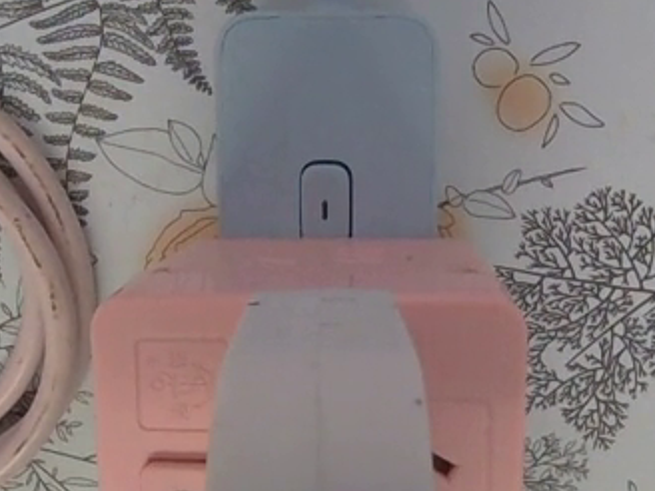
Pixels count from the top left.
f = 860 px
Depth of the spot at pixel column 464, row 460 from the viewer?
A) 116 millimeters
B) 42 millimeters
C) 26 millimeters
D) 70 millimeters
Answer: A
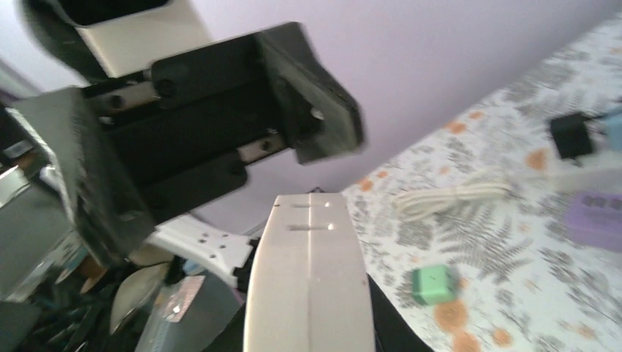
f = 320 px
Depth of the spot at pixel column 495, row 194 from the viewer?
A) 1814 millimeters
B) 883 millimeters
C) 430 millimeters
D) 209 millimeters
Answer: C
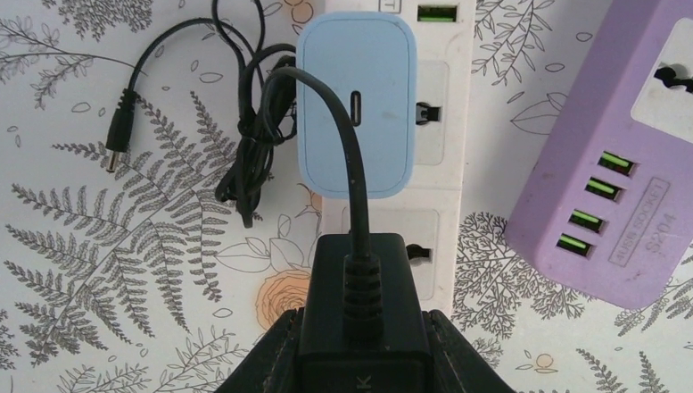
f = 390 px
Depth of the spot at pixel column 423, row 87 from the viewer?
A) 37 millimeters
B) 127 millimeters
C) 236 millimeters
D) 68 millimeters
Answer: B
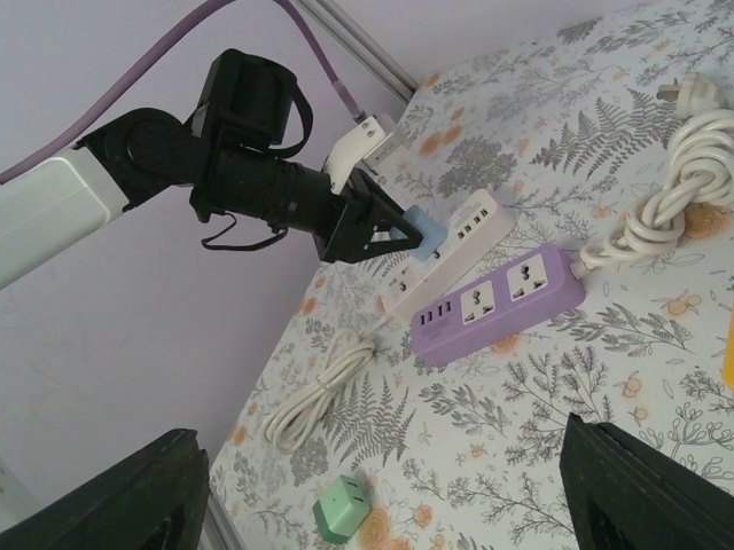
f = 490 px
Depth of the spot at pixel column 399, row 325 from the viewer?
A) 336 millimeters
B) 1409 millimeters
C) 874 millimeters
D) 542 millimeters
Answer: D
